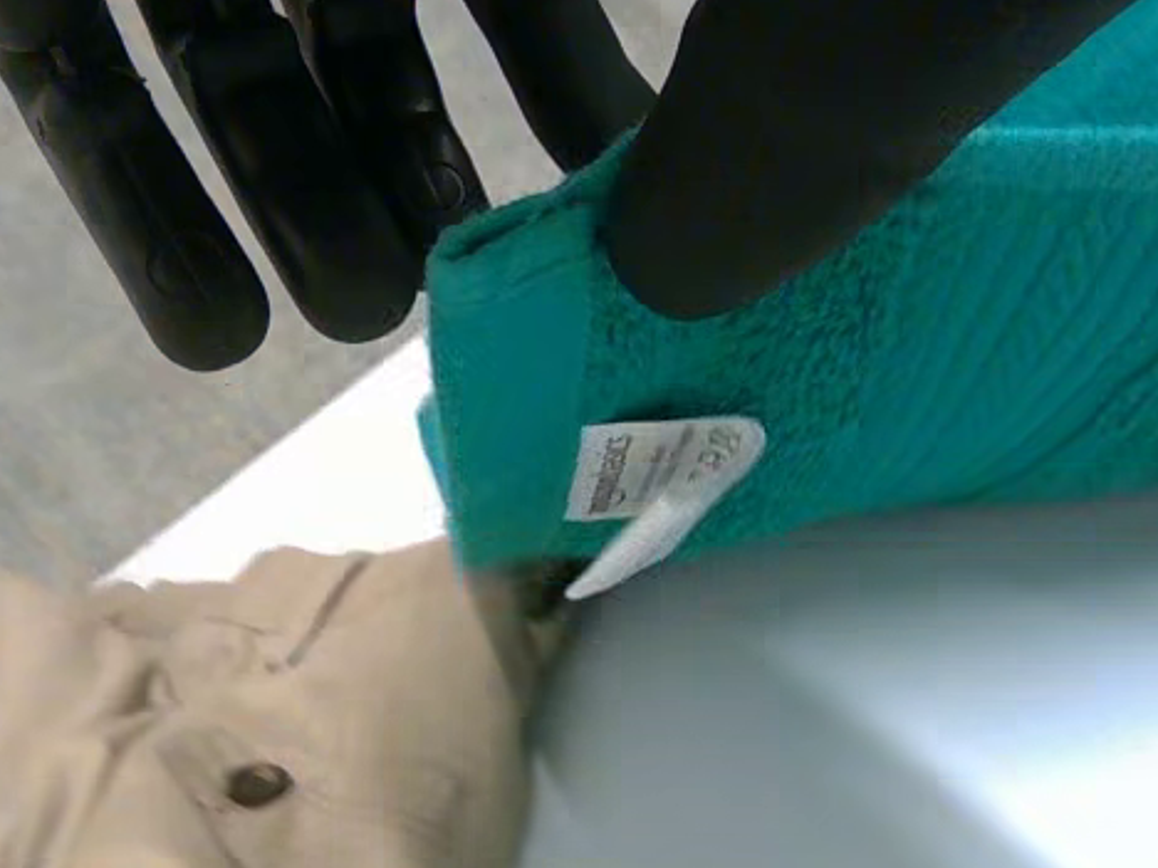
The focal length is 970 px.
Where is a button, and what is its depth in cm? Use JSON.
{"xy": [256, 787], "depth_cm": 24.1}
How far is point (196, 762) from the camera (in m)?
0.24
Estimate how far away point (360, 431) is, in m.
0.58
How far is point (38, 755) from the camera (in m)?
0.30
